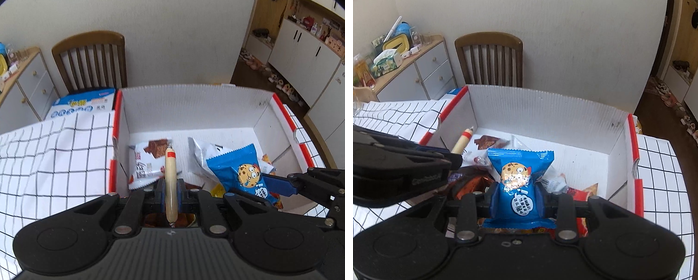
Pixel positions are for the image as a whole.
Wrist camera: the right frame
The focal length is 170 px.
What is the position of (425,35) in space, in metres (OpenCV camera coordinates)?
(-0.624, -0.676, 0.807)

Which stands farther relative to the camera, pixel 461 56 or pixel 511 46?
pixel 461 56

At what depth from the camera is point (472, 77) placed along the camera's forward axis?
1.052m

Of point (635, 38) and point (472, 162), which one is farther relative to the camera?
point (635, 38)

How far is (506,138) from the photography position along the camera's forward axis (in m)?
0.336

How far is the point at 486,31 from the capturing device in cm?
79.4

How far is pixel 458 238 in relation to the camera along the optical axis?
0.170 ft

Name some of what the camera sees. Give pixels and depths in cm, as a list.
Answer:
- white box (544,108): 27.4 cm

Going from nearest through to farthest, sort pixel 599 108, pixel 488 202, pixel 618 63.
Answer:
pixel 488 202 < pixel 599 108 < pixel 618 63

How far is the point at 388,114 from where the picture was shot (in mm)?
405

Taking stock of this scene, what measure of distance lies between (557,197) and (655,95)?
2.543 m

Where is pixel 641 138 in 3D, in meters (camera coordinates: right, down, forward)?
(0.269, -0.007, 0.333)

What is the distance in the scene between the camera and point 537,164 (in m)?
0.146

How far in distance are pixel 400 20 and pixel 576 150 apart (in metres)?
1.219

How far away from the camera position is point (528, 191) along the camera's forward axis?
0.424 ft

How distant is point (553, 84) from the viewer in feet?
3.387

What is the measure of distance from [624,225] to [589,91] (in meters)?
1.086

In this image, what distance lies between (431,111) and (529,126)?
9.92 inches
